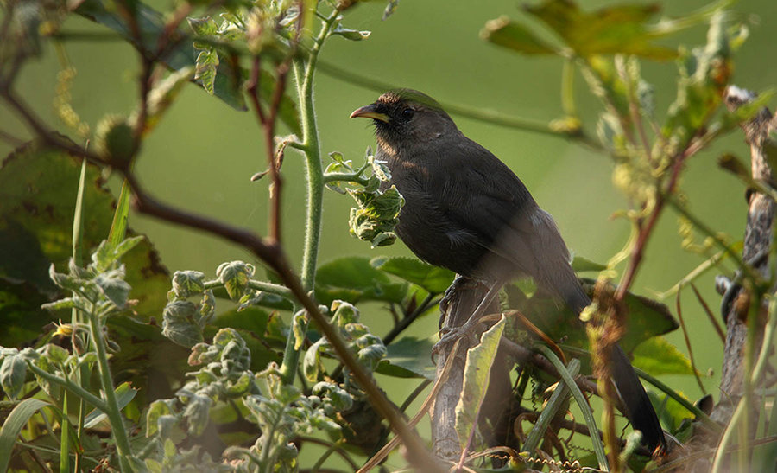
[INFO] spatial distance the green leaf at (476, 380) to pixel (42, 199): 0.342 m
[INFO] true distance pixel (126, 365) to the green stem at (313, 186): 0.208 m
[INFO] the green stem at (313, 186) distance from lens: 0.605 m
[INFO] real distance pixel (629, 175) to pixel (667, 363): 0.426 m
